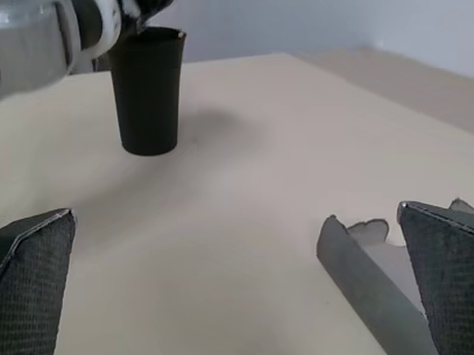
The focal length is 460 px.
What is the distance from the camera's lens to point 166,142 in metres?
0.47

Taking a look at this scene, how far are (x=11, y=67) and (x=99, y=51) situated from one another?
0.258 ft

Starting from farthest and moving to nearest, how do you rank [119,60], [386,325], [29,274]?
[119,60] > [386,325] > [29,274]

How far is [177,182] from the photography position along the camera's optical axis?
1.404 feet

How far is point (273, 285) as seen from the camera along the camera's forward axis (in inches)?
12.18

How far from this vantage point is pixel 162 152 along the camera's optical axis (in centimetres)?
47.5

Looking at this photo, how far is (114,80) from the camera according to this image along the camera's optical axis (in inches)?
17.02

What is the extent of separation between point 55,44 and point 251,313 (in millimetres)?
210

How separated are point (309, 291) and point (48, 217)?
0.803ft

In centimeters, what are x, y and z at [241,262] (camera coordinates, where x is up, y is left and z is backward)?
(-6.1, -0.3, -33.0)

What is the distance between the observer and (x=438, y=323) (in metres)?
0.09

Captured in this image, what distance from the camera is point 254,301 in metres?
0.29

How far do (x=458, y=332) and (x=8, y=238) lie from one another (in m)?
0.08

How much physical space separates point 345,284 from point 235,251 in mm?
81

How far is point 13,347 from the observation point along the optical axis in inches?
2.52

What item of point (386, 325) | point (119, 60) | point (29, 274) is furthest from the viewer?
point (119, 60)

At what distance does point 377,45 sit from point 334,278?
66.3 cm

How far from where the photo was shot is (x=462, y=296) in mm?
81

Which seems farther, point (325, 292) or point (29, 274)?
point (325, 292)

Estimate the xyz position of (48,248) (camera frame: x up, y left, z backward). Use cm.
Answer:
(-1.3, 3.5, -8.1)

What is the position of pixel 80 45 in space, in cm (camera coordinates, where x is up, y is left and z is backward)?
(9.1, 10.7, -31.0)

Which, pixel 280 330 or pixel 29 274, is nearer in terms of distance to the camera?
pixel 29 274

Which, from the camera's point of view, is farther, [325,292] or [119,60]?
[119,60]
